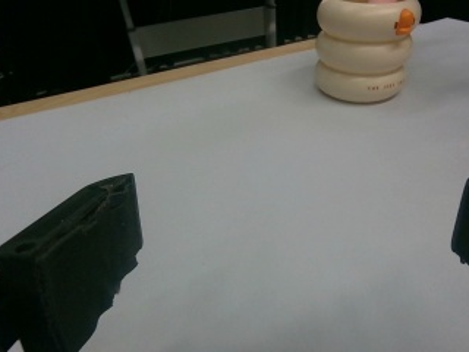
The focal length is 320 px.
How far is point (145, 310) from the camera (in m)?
0.17
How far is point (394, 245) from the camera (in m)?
0.20
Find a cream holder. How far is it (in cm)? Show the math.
Location: (364, 38)
Edge pixels: (317, 51), (411, 51)
Span in pixels = 411 - 317 = 94 px
Physical span ≈ 9.6 cm
Depth = focal length * physical span / span in pixels = 320 * 9.6 / 94 = 32.7 cm
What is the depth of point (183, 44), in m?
1.68
